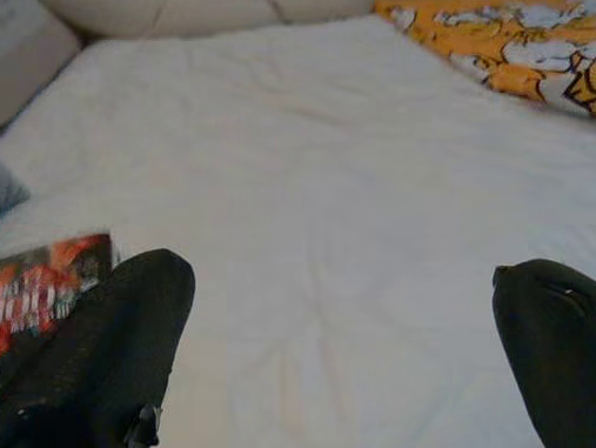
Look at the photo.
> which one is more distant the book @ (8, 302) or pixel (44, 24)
Pixel (44, 24) is further away.
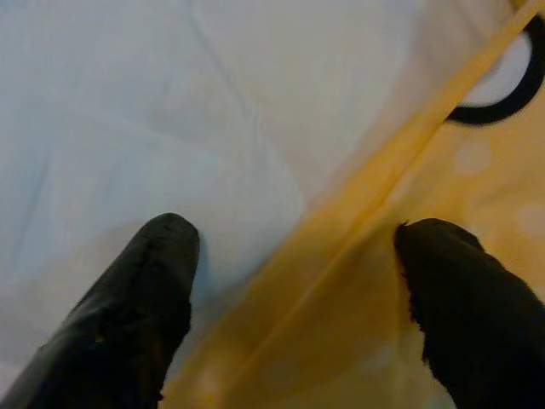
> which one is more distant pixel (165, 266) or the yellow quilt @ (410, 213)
The yellow quilt @ (410, 213) is further away.
